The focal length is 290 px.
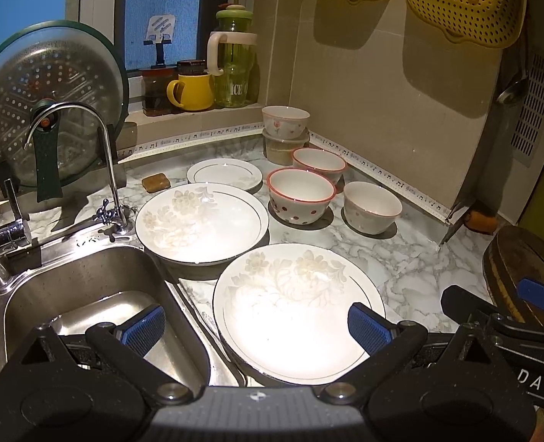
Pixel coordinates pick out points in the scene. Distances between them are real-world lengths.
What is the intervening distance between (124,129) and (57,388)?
562 millimetres

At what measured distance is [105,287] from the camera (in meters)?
0.461

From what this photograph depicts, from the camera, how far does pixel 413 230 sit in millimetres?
534

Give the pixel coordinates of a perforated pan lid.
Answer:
(45, 97)

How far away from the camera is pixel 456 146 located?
429mm

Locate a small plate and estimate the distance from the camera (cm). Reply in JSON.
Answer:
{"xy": [224, 173], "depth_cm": 61.1}

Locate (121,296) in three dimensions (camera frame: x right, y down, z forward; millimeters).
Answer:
(-289, 144, 484)

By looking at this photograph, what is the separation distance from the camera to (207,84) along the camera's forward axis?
0.571 metres

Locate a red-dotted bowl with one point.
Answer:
(300, 195)

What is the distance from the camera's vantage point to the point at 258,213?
465 mm

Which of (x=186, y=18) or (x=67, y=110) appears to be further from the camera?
(x=186, y=18)

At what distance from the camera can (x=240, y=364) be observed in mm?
280

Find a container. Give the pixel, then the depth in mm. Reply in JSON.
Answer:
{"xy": [285, 121], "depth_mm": 608}

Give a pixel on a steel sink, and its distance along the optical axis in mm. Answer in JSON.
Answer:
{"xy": [80, 289], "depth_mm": 425}

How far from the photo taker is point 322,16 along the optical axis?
0.542 metres

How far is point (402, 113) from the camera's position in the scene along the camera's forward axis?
19.56 inches

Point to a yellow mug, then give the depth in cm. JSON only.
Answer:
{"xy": [191, 92], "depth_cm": 56.2}

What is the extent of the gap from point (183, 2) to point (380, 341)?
736 millimetres

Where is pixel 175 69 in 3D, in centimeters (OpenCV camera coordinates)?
(-20.3, -32.8, 53.0)

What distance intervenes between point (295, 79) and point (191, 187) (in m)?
0.419

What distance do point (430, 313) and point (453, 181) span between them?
0.251 metres

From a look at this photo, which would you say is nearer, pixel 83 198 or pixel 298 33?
pixel 83 198

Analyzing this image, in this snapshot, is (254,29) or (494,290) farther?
(254,29)
